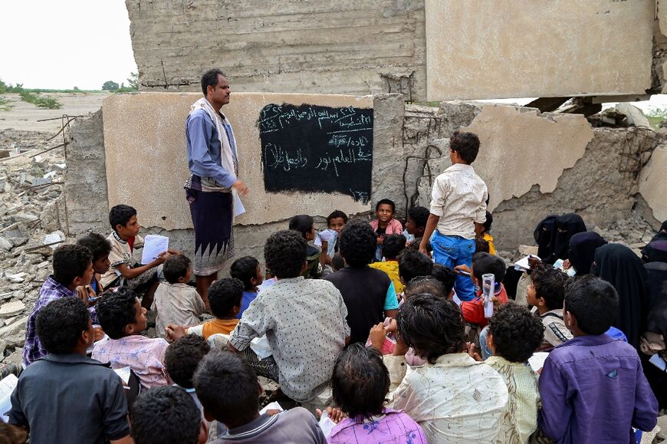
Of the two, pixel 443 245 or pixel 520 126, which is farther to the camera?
pixel 520 126

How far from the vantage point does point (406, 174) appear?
5.99 metres

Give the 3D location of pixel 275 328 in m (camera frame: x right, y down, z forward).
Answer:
(-0.31, 0.56, 2.99)

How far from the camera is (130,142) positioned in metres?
5.27

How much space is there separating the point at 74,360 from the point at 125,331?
57 cm

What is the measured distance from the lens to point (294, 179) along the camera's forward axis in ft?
18.7

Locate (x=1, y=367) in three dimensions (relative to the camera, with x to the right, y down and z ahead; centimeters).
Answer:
(-239, 105, 407)

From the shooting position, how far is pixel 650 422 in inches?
100

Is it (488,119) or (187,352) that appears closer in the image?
(187,352)

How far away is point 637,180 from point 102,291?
5.88 m

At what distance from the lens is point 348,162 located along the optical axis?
5.80m

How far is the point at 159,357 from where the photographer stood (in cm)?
291

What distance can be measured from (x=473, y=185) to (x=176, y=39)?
5.62 meters

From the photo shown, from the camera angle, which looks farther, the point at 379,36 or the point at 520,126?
the point at 379,36

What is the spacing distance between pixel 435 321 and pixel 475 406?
0.37m

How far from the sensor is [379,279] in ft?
11.1

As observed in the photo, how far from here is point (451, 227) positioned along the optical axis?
4.55m

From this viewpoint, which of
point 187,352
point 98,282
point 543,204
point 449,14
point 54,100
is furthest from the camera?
point 54,100

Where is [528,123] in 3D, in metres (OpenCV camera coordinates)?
(2.12, -1.07, 6.14)

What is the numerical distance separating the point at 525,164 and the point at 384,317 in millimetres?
3435

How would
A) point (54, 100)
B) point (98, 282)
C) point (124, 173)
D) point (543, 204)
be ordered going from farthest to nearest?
point (54, 100)
point (543, 204)
point (124, 173)
point (98, 282)

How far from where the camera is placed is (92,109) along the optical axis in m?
19.0

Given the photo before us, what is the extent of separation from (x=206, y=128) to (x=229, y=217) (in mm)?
849
